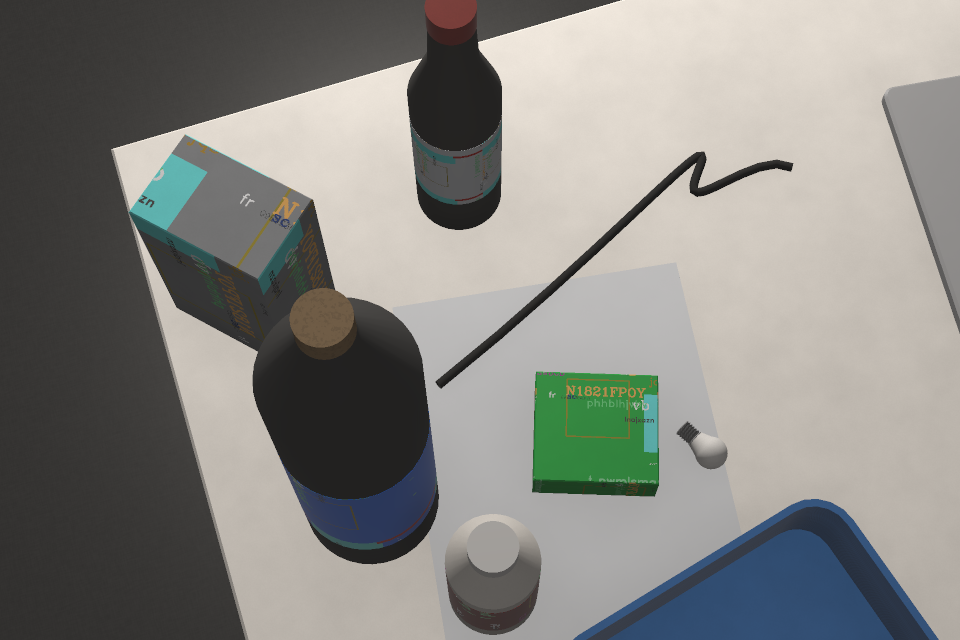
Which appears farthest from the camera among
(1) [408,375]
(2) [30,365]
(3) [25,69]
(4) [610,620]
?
(3) [25,69]

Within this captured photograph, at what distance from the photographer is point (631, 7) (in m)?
1.13

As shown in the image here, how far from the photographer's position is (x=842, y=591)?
0.95 metres

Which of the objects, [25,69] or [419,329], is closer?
[419,329]

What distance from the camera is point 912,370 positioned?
101.5 centimetres

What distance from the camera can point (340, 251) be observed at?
3.451ft

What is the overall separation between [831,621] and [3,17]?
169.9 cm

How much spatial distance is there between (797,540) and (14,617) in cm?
122.9

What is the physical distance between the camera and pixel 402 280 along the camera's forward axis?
3.422ft

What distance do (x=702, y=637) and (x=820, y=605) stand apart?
79 mm

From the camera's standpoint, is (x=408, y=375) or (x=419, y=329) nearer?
(x=408, y=375)

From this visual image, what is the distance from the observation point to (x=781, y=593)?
954 mm

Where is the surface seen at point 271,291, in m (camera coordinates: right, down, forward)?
(-0.127, -0.017, 0.910)

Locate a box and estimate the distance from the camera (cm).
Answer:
(230, 241), 89.0 cm

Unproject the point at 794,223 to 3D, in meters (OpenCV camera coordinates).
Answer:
(0.222, -0.068, 1.057)

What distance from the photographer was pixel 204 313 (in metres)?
1.01

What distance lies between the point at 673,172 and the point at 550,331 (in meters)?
0.15

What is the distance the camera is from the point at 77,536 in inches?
75.53
